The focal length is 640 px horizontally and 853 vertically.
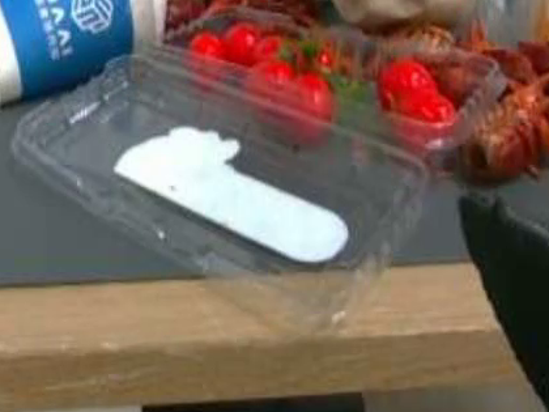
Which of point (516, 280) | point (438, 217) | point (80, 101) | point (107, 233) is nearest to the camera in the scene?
point (516, 280)

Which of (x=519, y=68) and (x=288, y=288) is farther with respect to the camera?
(x=519, y=68)

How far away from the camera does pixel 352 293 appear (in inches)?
9.54

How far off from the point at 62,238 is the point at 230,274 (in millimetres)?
78

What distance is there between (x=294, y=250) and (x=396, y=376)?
0.054 meters

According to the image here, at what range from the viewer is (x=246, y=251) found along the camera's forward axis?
26.2cm

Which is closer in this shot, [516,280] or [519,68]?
[516,280]

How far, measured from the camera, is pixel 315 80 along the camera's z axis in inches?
13.92

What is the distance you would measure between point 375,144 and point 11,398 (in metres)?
0.185

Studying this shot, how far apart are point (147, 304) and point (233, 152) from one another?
10.1cm

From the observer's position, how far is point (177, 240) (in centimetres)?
26.1

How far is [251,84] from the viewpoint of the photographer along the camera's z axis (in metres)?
0.342

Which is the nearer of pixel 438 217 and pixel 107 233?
pixel 107 233

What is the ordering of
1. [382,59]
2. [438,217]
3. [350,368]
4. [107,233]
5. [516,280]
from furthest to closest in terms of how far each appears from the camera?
1. [382,59]
2. [438,217]
3. [107,233]
4. [350,368]
5. [516,280]

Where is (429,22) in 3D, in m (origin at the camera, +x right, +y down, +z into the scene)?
(0.095, -0.087, 0.428)

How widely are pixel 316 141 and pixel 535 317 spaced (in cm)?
22.2

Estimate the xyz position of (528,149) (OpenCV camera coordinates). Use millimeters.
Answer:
(117, -20, 331)

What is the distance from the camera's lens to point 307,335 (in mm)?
237

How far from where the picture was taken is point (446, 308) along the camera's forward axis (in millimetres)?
256

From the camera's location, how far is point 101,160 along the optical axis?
1.039ft

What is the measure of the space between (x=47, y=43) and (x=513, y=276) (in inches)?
12.52

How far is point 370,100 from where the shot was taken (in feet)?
1.203

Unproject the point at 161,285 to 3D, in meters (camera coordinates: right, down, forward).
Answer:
(-0.045, 0.024, 0.250)
